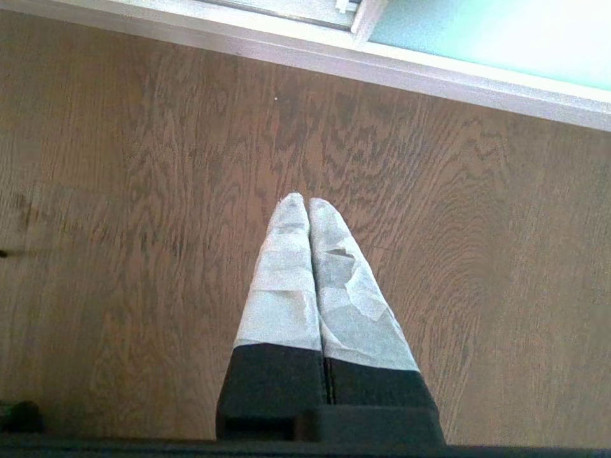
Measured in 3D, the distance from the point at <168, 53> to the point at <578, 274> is 0.627 m.
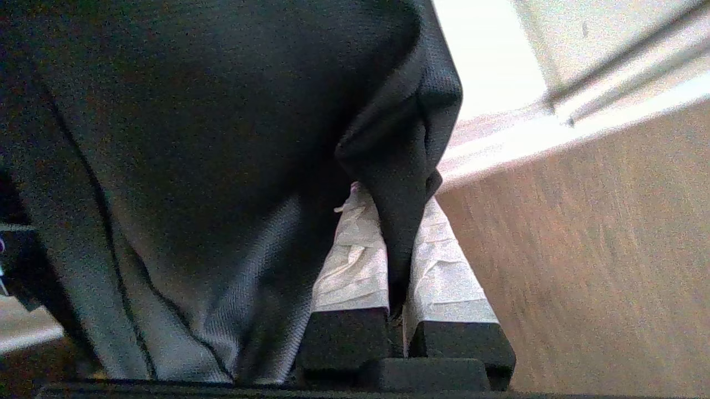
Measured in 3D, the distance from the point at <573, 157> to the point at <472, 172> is 0.263 m.
